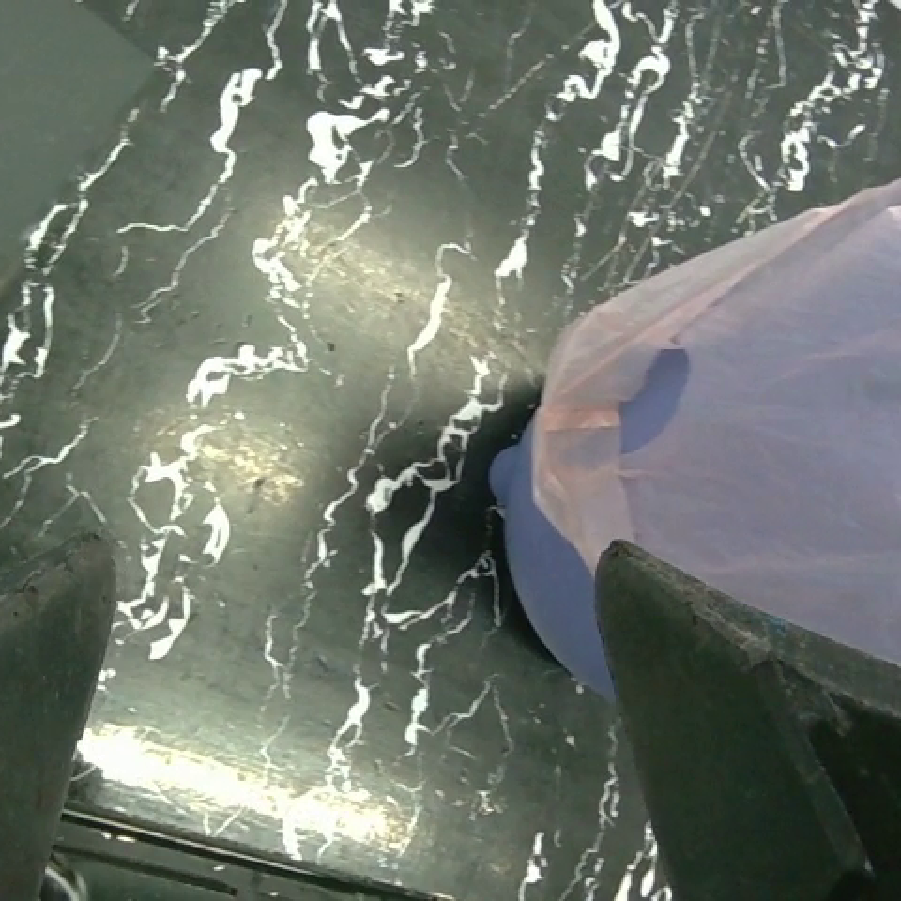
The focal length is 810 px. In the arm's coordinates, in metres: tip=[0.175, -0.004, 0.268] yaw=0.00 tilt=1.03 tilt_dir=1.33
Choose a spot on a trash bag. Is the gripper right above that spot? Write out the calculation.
Trash bag: at (856, 413)
Going straight down, the gripper lands at: (157, 550)
Error right in the image ≈ 0.142 m
Error up in the image ≈ 0.036 m
Image right, in the arm's axes = (cos(yaw), sin(yaw)) = (cos(0.00), sin(0.00)) = (1.000, 0.000)
Image up, in the arm's axes = (-sin(yaw), cos(yaw)) = (0.000, 1.000)
Move = error right × image right + error up × image up = 0.142 × (1.000, 0.000) + 0.036 × (0.000, 1.000) = (0.142, 0.036) m
Goal = tip + move = (0.175, -0.004) + (0.142, 0.036) = (0.317, 0.032) m
Distance to move = √(0.142² + 0.036²) = 0.146 m
Lined up (within 0.02 m)? 0.146 ≥ 0.02, so no
